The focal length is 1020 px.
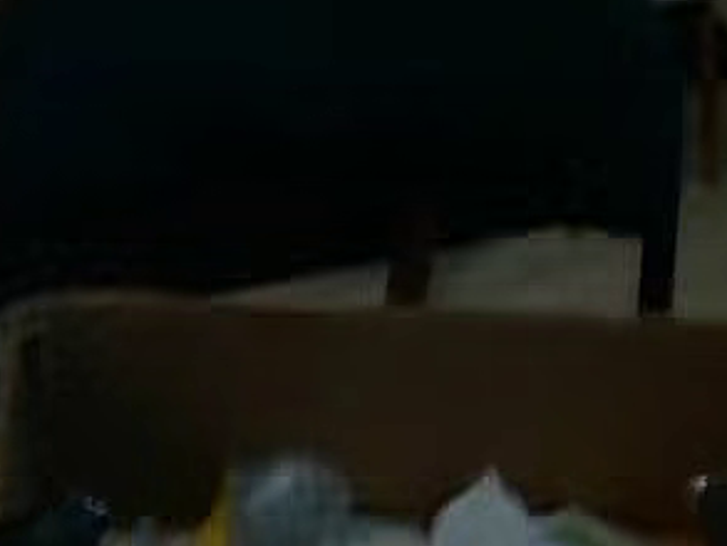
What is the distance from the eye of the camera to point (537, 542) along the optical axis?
0.48 meters

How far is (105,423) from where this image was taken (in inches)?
20.09

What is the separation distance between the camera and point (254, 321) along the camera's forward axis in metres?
0.49

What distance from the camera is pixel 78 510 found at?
0.328 ft

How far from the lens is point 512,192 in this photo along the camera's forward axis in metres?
0.60

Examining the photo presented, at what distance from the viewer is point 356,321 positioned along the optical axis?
50.3 centimetres

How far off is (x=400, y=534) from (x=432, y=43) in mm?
265

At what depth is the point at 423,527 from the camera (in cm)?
57.4

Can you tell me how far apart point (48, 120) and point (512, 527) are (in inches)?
12.15

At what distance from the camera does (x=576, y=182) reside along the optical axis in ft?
1.98

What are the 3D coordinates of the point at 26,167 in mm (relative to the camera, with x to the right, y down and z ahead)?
(-175, -54, 519)

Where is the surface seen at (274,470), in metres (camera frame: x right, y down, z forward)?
(-0.047, 0.105, 0.528)

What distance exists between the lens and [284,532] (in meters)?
0.51

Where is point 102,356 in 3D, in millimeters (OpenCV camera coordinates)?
(-129, 41, 492)

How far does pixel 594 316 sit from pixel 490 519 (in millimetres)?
120
